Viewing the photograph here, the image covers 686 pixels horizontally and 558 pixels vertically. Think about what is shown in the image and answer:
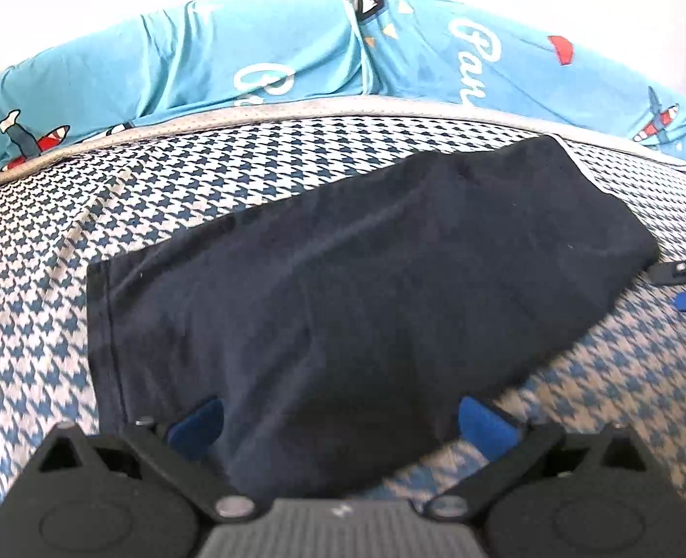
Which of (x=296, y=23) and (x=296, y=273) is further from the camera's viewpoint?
(x=296, y=23)

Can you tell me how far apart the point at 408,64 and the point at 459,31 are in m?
0.098

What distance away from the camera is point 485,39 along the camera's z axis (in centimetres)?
41.4

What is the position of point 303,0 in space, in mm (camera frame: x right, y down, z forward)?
(-49, -363, 366)

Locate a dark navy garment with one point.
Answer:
(358, 289)

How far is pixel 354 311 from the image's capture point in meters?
0.214

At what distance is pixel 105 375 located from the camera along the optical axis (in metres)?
0.172

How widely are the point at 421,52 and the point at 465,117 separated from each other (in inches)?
4.26

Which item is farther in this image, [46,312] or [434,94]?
[434,94]

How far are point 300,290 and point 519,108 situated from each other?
47.3 centimetres

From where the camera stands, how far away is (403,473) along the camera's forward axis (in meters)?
0.150

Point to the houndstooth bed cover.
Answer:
(16, 319)

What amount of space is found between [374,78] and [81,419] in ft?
1.543

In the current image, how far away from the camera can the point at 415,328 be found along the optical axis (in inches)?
8.18

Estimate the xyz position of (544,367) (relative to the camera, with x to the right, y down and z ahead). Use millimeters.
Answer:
(124, 52, 194)

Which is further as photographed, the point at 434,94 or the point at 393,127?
the point at 434,94

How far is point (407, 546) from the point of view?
4.5cm

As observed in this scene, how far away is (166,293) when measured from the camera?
217 mm

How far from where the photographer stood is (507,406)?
17.7cm
